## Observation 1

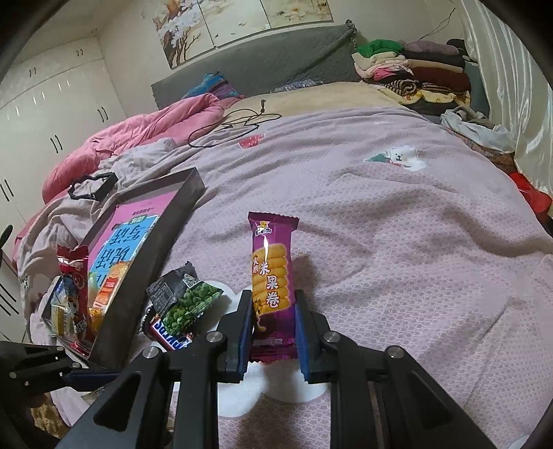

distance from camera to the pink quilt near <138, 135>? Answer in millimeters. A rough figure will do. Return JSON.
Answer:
{"value_mm": 737}
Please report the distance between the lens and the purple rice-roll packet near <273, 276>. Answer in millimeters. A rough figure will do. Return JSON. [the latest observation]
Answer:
{"value_mm": 111}
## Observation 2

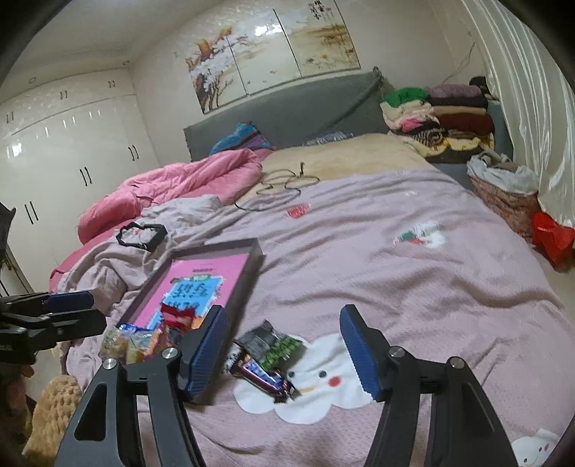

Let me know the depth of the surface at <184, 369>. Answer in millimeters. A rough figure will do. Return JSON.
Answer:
{"value_mm": 67}
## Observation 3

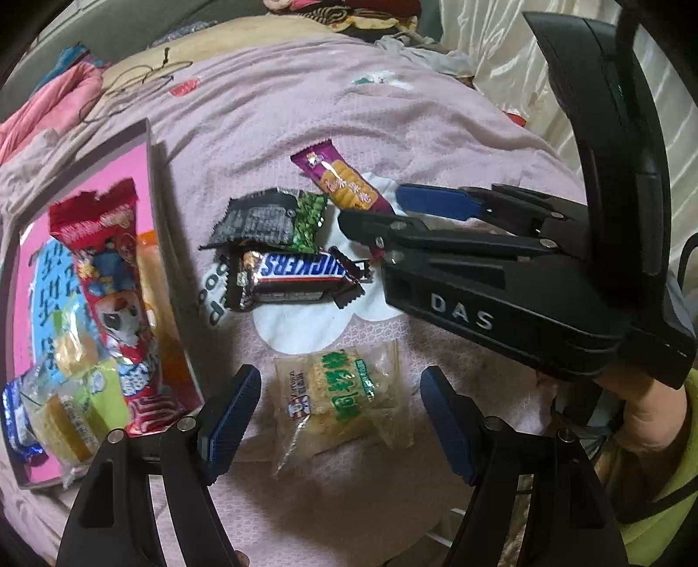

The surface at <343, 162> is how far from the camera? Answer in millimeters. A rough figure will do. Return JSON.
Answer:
{"value_mm": 161}
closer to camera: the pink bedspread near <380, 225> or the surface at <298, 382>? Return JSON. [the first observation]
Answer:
{"value": "surface at <298, 382>"}
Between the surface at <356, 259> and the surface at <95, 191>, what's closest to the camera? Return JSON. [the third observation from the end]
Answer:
{"value": "surface at <356, 259>"}
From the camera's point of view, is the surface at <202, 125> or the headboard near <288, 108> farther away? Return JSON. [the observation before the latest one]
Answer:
{"value": "surface at <202, 125>"}
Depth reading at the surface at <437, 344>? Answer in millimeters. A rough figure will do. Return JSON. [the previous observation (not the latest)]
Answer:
{"value_mm": 171}
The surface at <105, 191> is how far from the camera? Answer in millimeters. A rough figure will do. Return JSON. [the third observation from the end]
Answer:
{"value_mm": 403}
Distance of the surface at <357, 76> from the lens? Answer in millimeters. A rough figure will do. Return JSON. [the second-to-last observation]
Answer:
{"value_mm": 1477}
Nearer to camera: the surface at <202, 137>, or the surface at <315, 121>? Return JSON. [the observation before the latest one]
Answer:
{"value": "surface at <315, 121>"}
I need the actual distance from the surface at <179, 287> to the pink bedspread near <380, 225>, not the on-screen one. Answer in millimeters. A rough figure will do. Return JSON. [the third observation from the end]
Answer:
{"value_mm": 165}
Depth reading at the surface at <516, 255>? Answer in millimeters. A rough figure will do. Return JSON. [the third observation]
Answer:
{"value_mm": 78}
